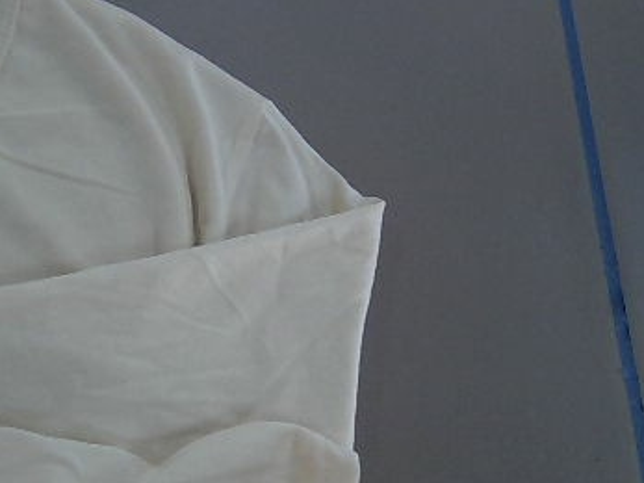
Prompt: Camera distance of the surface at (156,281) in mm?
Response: I'd estimate 312 mm.

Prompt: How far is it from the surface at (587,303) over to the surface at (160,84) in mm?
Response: approx 240 mm

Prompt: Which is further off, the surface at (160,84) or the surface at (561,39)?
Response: The surface at (561,39).

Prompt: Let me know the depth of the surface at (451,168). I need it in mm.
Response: The camera is 427 mm from the surface at (451,168).

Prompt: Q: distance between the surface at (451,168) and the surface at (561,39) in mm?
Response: The distance is about 130 mm.

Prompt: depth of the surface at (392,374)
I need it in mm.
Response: Approximately 368 mm.

